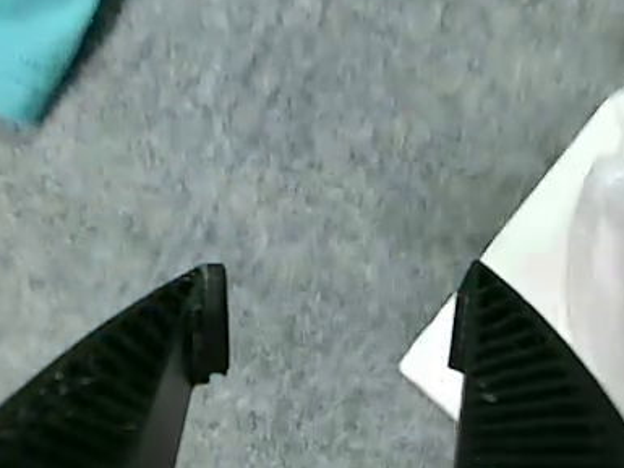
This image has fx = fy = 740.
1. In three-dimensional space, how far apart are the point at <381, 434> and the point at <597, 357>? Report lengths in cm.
Approximately 6.7 cm.
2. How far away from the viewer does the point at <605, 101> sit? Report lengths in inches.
Maybe 8.8 in.
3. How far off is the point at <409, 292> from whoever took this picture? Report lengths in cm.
It's 22.7 cm away.
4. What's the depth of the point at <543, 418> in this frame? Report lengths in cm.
Looks like 9.7 cm.
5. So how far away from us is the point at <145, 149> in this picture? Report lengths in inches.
Its depth is about 8.8 in.
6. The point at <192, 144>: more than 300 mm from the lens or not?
No.
